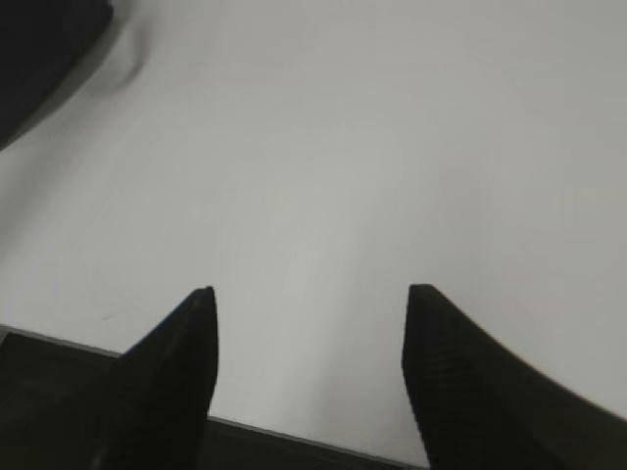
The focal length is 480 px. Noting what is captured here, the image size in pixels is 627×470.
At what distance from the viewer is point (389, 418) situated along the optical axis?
313 mm

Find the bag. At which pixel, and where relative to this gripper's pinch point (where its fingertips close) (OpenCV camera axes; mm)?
(39, 49), offset (-272, -191, 358)

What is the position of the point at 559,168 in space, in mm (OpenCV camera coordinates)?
(214, -42, 424)

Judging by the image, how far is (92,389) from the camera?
0.077 metres

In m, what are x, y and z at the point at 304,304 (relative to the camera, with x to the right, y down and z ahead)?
(-0.009, 0.065, 0.360)

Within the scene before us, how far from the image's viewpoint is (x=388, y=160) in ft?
1.438

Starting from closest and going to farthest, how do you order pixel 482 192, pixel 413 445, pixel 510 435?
pixel 510 435
pixel 413 445
pixel 482 192

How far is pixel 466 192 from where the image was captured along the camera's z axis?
41.3 centimetres

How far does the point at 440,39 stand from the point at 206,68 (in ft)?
0.855

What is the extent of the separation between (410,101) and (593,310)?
250 millimetres

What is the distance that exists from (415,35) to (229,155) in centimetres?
26.0

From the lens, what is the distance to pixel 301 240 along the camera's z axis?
39.2 cm

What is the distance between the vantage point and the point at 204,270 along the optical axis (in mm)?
380

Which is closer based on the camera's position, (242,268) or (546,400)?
(546,400)

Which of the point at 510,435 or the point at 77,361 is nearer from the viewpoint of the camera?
the point at 510,435

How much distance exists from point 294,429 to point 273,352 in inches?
2.06

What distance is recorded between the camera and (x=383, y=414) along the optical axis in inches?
12.36

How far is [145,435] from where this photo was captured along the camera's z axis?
0.234 ft
